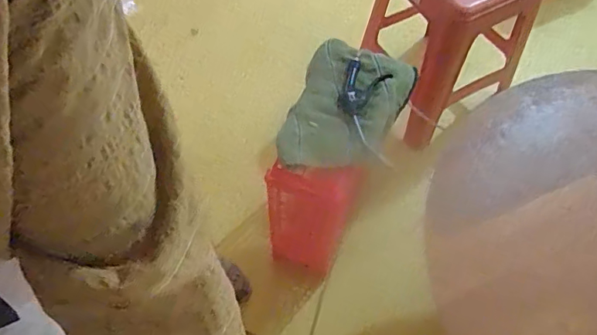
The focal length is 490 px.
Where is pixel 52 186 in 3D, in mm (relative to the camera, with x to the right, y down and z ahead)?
(-111, 9, 222)

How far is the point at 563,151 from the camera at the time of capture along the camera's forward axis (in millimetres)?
855

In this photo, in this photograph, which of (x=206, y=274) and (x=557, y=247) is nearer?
(x=206, y=274)

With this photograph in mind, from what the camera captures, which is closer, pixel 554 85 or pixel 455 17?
pixel 554 85

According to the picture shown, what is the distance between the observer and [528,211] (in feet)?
2.697

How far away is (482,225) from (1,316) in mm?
698

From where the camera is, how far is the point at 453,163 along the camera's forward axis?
91.3 centimetres

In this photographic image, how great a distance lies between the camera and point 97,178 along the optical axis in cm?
23.2

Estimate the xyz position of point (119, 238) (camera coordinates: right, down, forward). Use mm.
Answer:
(-95, 38, 261)

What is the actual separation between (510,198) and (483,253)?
0.360 ft

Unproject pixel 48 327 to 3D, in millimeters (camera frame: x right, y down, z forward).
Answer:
(-326, 209, 643)

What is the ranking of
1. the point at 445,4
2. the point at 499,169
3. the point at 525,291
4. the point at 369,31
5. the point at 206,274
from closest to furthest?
the point at 206,274 < the point at 525,291 < the point at 499,169 < the point at 445,4 < the point at 369,31

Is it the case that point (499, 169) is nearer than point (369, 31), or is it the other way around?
point (499, 169)

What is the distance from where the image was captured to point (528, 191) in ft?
2.763

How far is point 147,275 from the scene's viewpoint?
26.1cm

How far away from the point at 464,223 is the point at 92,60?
29.46 inches

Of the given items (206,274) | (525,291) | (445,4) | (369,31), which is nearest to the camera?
(206,274)

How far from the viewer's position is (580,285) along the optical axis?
30.23 inches

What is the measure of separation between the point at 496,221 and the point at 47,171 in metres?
0.761

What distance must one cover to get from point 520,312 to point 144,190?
2.307 ft

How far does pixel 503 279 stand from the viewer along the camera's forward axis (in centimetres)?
79.7

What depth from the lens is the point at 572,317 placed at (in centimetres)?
75.5

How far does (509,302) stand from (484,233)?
0.380 ft
